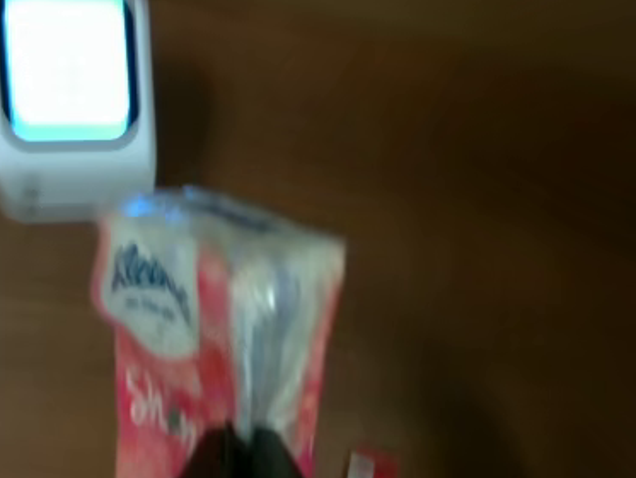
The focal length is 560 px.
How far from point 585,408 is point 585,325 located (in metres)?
0.061

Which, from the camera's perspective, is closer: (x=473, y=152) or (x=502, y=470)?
(x=502, y=470)

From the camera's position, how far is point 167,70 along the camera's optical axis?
372 millimetres

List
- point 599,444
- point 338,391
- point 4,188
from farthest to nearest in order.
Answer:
point 599,444 → point 338,391 → point 4,188

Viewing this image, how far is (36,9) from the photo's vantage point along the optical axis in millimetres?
267

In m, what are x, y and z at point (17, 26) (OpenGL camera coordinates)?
(-0.153, 0.109, -0.265)

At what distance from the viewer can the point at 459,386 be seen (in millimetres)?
398

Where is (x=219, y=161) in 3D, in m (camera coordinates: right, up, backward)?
(-0.068, 0.053, -0.372)

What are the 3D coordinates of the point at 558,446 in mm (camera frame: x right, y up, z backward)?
(169, -148, -415)

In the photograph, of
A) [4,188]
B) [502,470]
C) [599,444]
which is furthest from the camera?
[599,444]

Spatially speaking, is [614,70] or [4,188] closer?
[4,188]

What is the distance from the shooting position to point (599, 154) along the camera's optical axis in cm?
48.5

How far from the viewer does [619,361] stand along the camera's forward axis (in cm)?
44.8

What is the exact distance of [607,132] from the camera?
1.618 ft

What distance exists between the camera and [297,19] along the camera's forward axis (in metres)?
0.416

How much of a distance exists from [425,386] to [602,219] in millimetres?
208

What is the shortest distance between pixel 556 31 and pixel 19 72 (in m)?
0.410

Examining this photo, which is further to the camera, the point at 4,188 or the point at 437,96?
the point at 437,96

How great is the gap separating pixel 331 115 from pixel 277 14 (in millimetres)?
86

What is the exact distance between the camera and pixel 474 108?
17.83 inches

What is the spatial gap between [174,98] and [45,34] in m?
0.109

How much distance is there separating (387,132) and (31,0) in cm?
25.4

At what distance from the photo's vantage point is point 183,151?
36.4 cm
